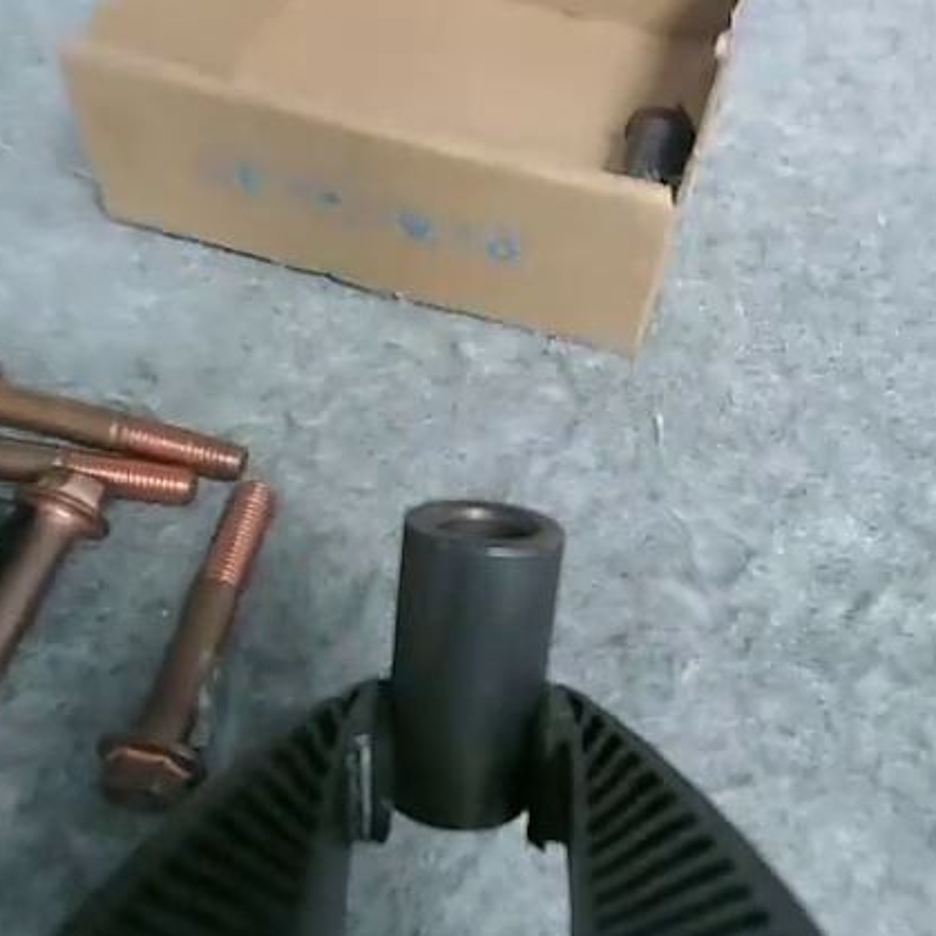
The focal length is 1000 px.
longest extent of the black sleeve seen at (479, 655) (cm) = 3.9
the black sleeve seen at (479, 655) measured width (cm) = 1.8
